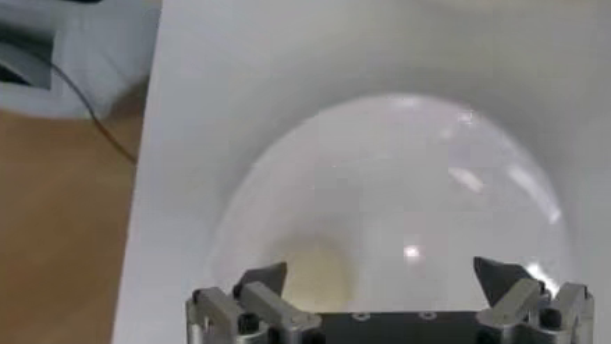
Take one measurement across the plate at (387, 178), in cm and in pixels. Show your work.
Real span: about 28.3 cm
Opposite edges: (228, 203), (558, 203)
Span in the image = 558 - 228 = 330 px
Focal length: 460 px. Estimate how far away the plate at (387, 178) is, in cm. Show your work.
Depth = focal length * real span / span in the image = 460 * 28.3 / 330 = 39.4 cm
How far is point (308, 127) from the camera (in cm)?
37.1
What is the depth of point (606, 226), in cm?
43.8
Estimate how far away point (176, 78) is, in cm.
38.2
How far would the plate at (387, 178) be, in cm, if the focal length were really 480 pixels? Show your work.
Depth = focal length * real span / span in the image = 480 * 28.3 / 330 = 41.2 cm
